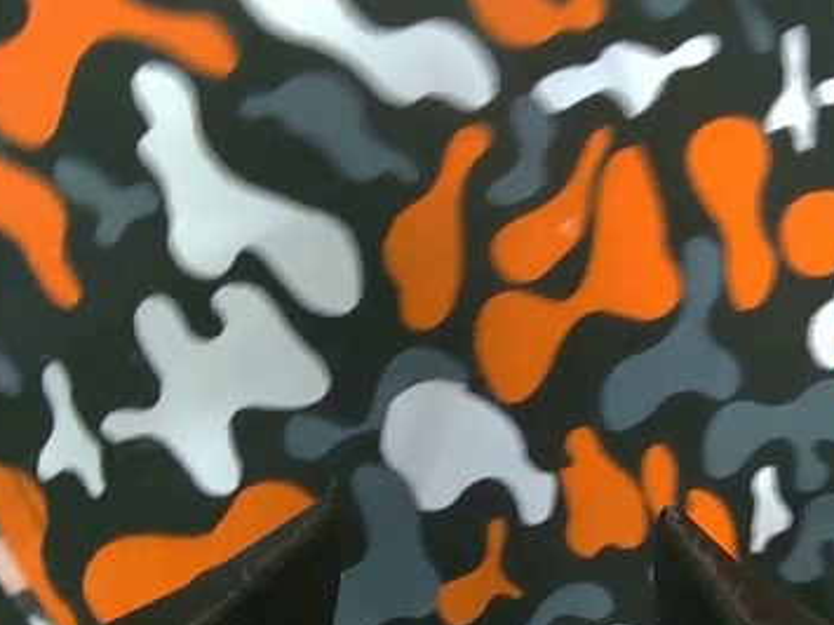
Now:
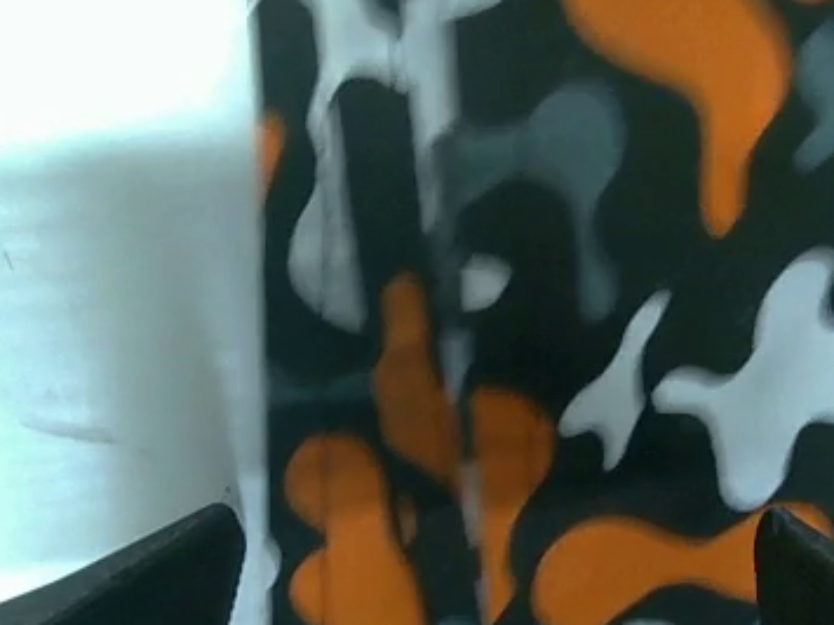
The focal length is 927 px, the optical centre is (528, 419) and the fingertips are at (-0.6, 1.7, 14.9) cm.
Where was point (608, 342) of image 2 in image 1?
[41, 406]
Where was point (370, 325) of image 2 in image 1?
out of view
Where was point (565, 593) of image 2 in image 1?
[114, 599]
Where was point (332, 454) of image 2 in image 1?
out of view
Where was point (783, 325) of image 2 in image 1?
[168, 353]
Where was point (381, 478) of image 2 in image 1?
out of view
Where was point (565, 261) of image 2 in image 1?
out of view
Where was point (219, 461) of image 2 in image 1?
out of view
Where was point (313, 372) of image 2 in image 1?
out of view
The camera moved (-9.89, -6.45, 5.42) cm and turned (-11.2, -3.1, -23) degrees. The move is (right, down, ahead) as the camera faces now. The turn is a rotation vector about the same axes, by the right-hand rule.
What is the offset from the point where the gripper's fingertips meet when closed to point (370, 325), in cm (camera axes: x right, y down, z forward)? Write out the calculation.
In image 1: out of view, so can't triangulate
Estimated depth ≈ 13.7 cm
Right of the camera = (x - centre x) * depth / focal length = (370 - 528) * 13.7 / 927 = -2.3 cm
Down from the camera = (y - centre y) * depth / focal length = (325 - 419) * 13.7 / 927 = -1.4 cm
From the fingertips = (right, down, depth) - fingertips = (-2.3, -1.4, 13.7) - (-0.6, 1.7, 14.9) = (-1.7, -3.1, -1.2) cm
Between the fingers? no
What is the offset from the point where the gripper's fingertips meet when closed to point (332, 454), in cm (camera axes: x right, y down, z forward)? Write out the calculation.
In image 1: out of view, so can't triangulate
Estimated depth ≈ 14.6 cm
Right of the camera = (x - centre x) * depth / focal length = (332 - 528) * 14.6 / 927 = -3.1 cm
Down from the camera = (y - centre y) * depth / focal length = (454 - 419) * 14.6 / 927 = 0.6 cm
From the fingertips = (right, down, depth) - fingertips = (-3.1, 0.6, 14.6) - (-0.6, 1.7, 14.9) = (-2.5, -1.1, -0.3) cm
Between the fingers? maybe
